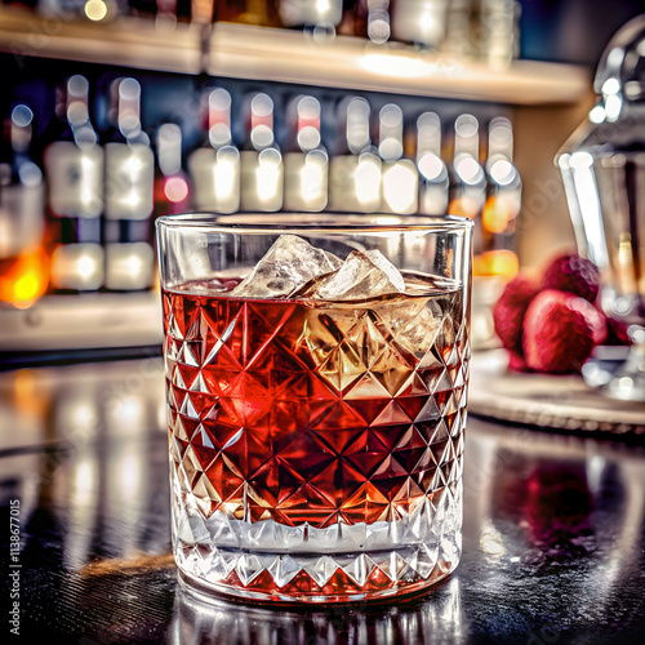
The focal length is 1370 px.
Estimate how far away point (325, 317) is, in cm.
34.2
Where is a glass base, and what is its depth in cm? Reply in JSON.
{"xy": [320, 554], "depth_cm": 33.5}
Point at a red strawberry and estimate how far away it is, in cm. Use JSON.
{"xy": [560, 332], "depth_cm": 60.5}
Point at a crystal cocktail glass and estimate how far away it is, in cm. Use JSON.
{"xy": [316, 400], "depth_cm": 34.1}
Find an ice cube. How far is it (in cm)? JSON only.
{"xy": [285, 268], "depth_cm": 35.5}
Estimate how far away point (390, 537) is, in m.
0.340
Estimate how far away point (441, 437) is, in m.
0.359
